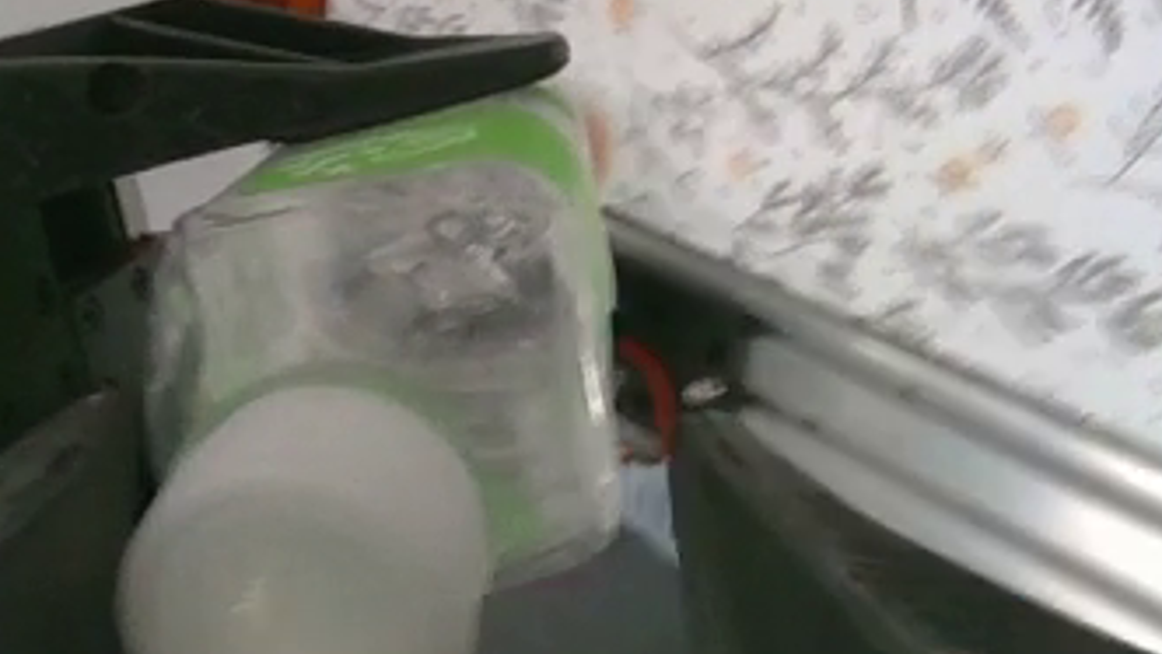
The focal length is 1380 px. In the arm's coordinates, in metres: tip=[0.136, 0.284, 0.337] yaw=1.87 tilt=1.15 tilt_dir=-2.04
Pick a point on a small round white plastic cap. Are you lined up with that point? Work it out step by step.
Small round white plastic cap: pixel (306, 571)
Where the gripper would land if lowered straight down: (496, 412)
Error right in the image: about 0.023 m, ignoring height (the point only appears left of the landing spot because of the viewpoint)
Error up in the image: about -0.002 m
Image right, in the arm's axes = (cos(yaw), sin(yaw)) = (cos(1.87), sin(1.87)) = (-0.295, 0.956)
Image up, in the arm's axes = (-sin(yaw), cos(yaw)) = (-0.956, -0.295)
Move = error right * image right + error up * image up = 0.023 * (-0.295, 0.956) + (-0.002) * (-0.956, -0.295) = (-0.005, 0.023) m
Goal = tip + move = (0.136, 0.284) + (-0.005, 0.023) = (0.131, 0.307) m
Distance to move = sqrt((-0.005)^2 + 0.023^2) = 0.024 m
Lined up (within 0.02 m)? 0.024 >= 0.02, so no
